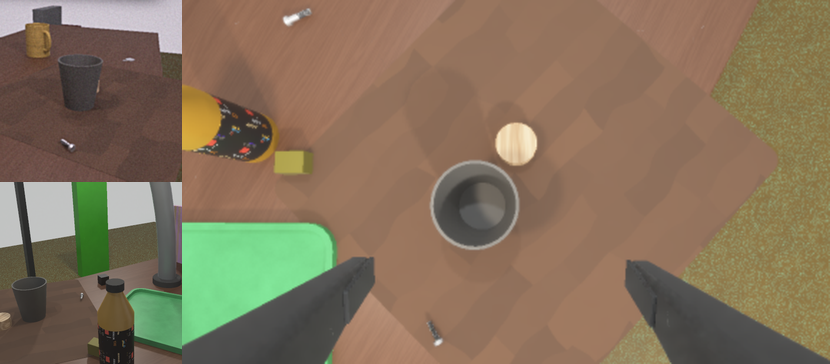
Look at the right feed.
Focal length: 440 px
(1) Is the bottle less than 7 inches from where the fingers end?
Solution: No
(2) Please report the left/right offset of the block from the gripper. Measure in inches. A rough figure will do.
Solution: Left: 10 inches
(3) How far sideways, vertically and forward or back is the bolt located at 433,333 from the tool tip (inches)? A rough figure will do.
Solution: Left: 3 inches; down: 8 inches; forward: 12 inches
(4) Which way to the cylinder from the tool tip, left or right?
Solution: Right
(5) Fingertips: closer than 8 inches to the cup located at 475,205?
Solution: No
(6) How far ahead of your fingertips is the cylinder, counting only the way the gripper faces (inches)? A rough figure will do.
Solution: About 14 inches
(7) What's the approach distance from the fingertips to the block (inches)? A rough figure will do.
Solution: About 14 inches
